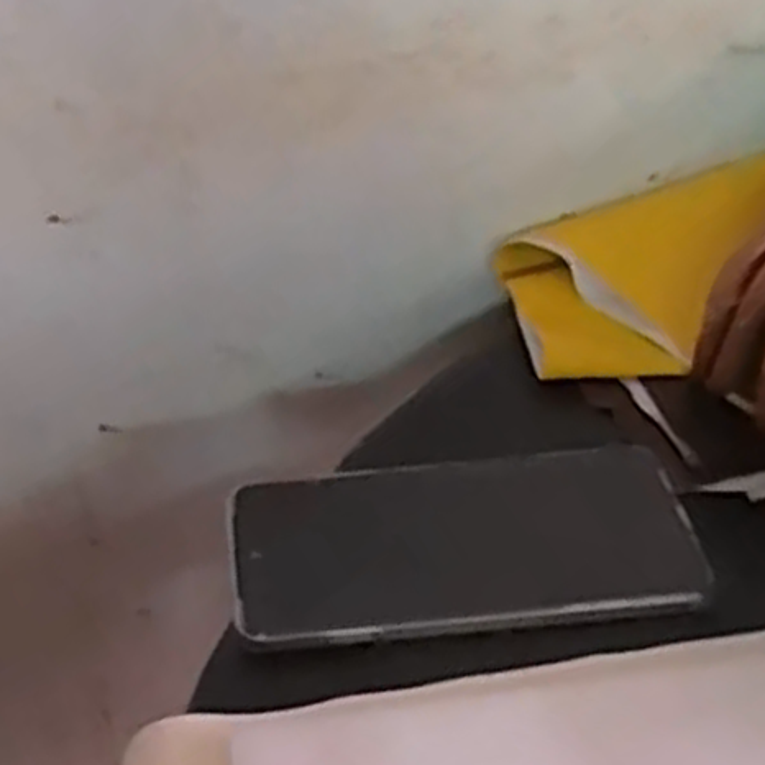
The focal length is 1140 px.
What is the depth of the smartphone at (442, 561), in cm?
41.2
